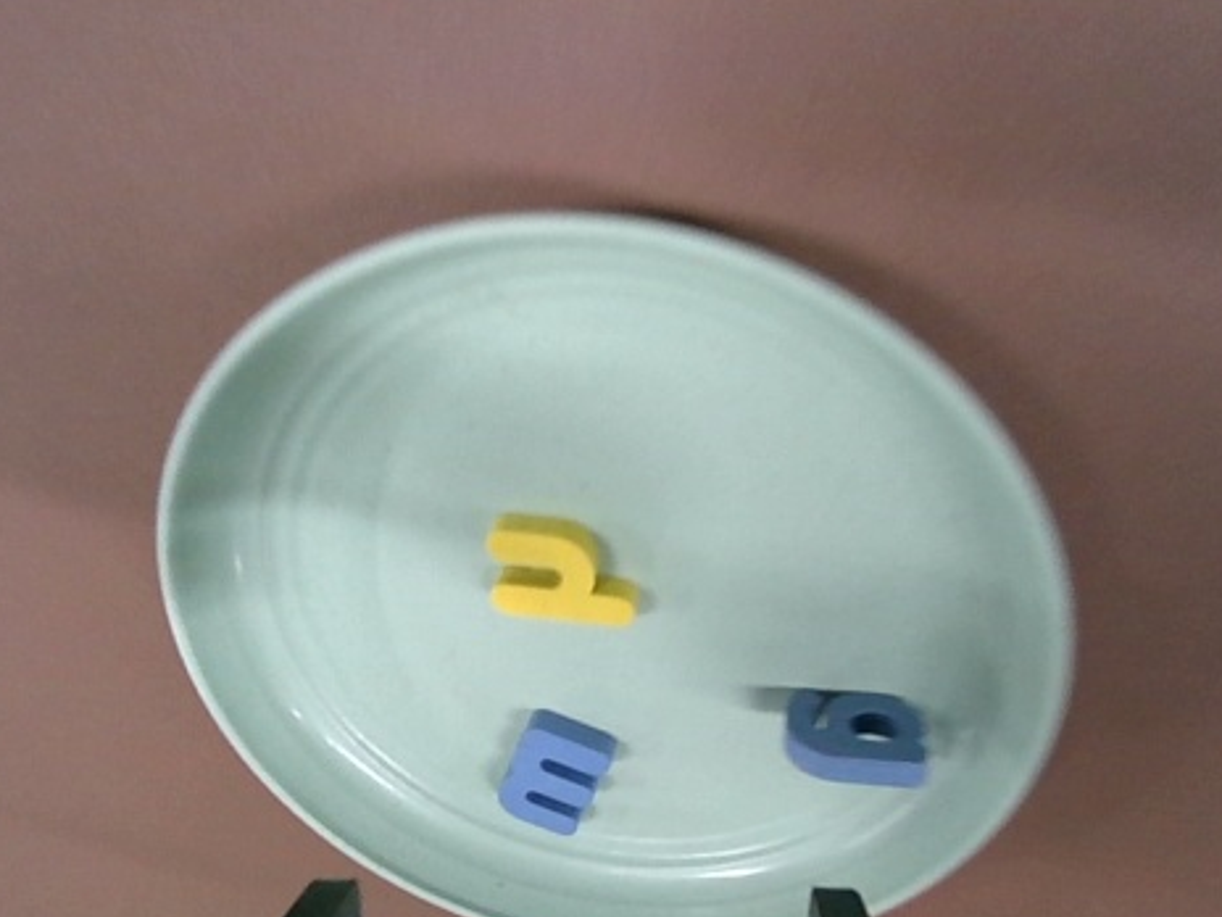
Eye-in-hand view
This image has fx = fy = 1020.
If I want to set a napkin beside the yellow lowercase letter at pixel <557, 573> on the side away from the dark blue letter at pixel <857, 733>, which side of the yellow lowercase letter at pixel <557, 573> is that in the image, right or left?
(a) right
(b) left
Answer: (b)
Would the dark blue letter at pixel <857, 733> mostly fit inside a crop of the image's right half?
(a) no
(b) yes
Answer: (b)
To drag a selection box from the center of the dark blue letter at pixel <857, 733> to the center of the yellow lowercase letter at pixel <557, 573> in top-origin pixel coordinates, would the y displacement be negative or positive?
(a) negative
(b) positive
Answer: (a)
